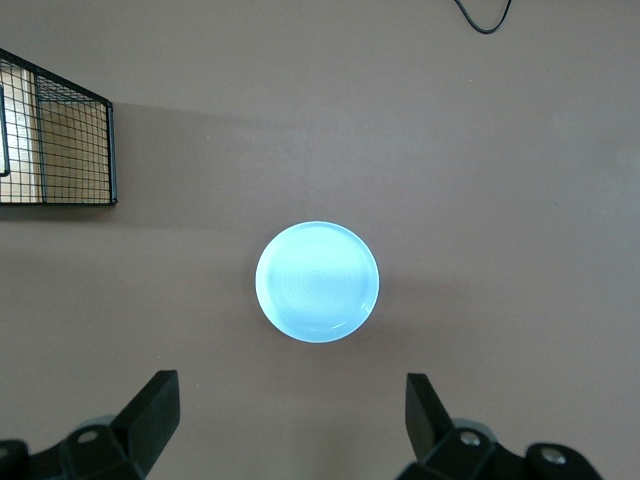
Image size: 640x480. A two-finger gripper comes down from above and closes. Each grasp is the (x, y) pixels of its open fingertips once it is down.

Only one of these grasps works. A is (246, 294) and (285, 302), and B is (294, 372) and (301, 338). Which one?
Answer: A

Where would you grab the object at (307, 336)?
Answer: [[308, 349], [314, 314]]

